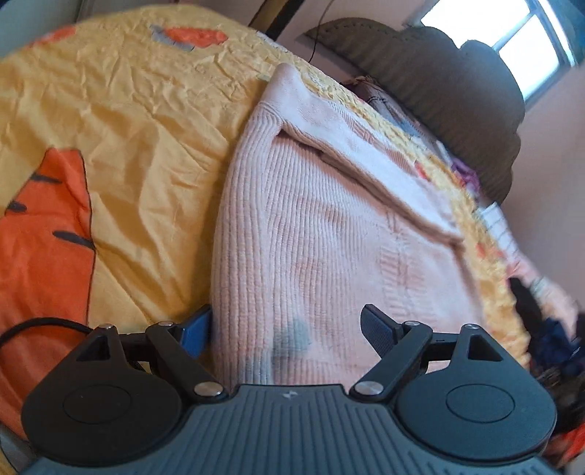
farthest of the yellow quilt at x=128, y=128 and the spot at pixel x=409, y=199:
spot at pixel x=409, y=199
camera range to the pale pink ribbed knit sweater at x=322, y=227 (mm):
241
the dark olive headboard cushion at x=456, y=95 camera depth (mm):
1264
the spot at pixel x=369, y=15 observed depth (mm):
999
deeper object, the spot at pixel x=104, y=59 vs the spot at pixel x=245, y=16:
spot at pixel x=245, y=16
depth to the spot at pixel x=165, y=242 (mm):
157
